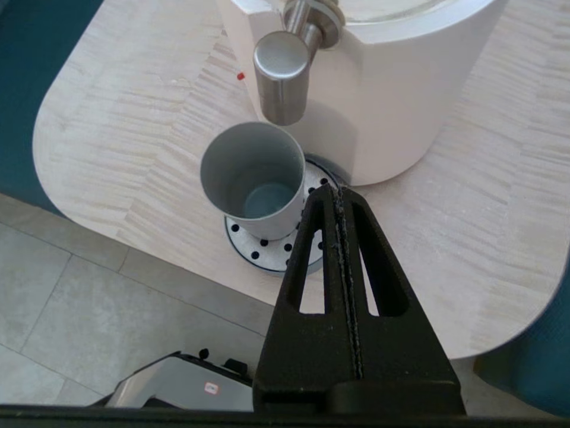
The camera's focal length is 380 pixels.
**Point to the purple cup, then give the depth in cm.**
The camera can't see the purple cup from here.

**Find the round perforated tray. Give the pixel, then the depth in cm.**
(269, 254), 36.1 cm

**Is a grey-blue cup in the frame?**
yes

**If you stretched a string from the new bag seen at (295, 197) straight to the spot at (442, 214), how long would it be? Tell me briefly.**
This photo doesn't show any new bag.

